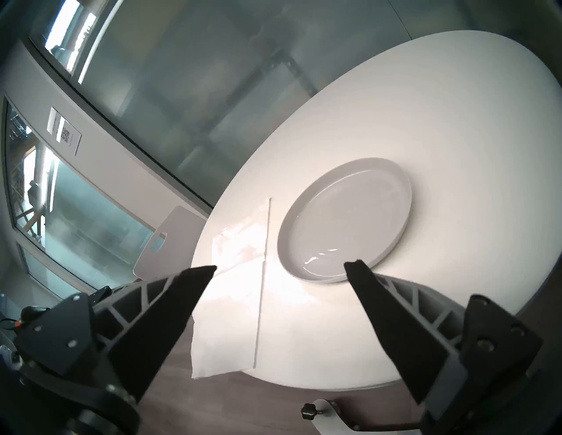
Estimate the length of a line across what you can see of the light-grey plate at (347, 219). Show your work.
Physical size ≈ 17.8 cm
Edges: (289, 272), (404, 171)
Apparent size = √((404 - 289)² + (272 - 171)²) = 153 px
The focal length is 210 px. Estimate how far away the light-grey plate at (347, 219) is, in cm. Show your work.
Distance from the camera = focal length · physical size / apparent size = 210 · 17.8 / 153 = 24.4 cm
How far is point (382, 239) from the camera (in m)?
0.210
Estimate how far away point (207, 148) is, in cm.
114.2
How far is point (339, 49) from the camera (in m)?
0.756
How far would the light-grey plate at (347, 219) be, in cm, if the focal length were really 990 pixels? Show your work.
Distance from the camera = focal length · physical size / apparent size = 990 · 17.8 / 153 = 115.2 cm
